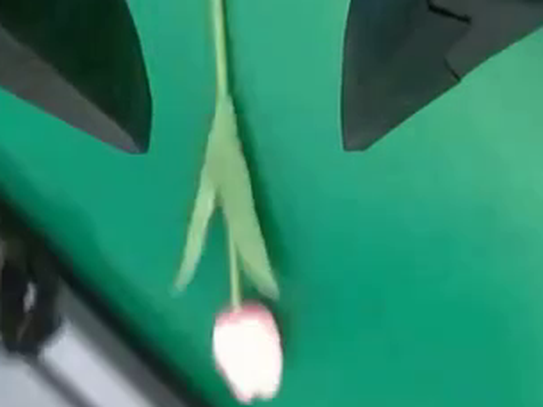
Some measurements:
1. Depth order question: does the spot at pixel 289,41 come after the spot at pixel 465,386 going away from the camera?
No
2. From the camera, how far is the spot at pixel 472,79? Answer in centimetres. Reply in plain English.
From the look of it, the spot at pixel 472,79 is 22.7 centimeters from the camera.
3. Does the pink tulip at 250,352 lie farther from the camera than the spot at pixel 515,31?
Yes
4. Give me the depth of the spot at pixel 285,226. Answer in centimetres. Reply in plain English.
The depth of the spot at pixel 285,226 is 27.6 centimeters.
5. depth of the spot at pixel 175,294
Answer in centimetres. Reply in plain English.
The depth of the spot at pixel 175,294 is 31.0 centimeters.
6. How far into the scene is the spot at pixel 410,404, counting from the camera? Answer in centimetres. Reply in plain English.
The z-distance from the camera to the spot at pixel 410,404 is 29.5 centimeters.
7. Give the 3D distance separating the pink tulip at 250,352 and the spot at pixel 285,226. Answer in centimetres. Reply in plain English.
The pink tulip at 250,352 and the spot at pixel 285,226 are 6.6 centimeters apart.
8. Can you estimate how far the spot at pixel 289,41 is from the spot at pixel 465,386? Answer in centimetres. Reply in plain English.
Measured in 3D, the distance from the spot at pixel 465,386 to the spot at pixel 289,41 is 18.8 centimeters.
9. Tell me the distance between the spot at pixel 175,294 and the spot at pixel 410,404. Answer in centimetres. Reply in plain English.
The spot at pixel 410,404 lies at a distance from the spot at pixel 175,294 of about 13.7 centimeters.
